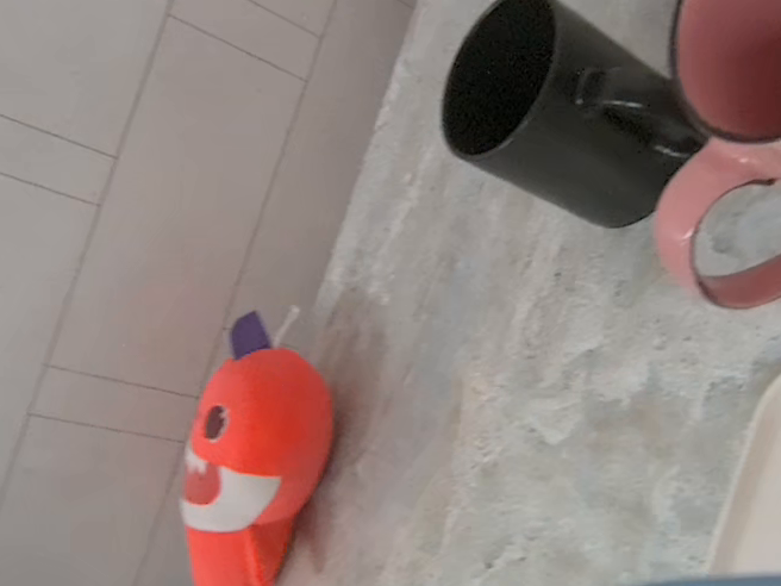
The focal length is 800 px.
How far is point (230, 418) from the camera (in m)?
0.515
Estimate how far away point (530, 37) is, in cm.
38.9
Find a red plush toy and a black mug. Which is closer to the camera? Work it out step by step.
Red plush toy: pixel (261, 421), depth: about 51.8 cm
Black mug: pixel (563, 113), depth: about 34.7 cm
Compare the depths: 34.7 < 51.8
Answer: black mug
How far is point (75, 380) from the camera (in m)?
0.637
